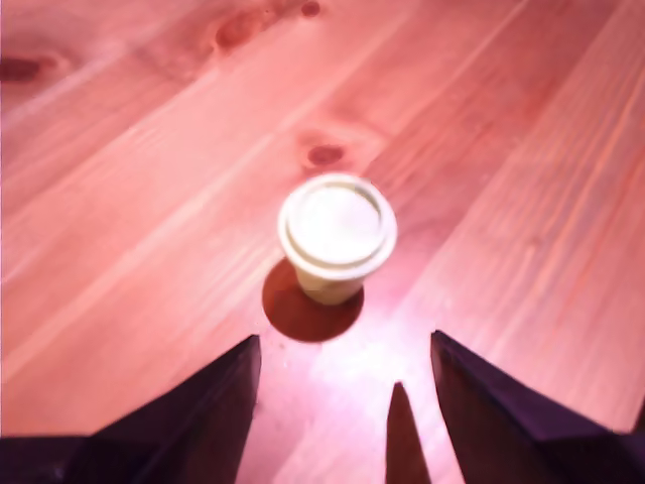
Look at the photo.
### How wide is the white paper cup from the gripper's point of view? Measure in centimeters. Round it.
4

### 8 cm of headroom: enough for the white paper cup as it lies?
Yep

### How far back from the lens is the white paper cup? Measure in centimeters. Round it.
14

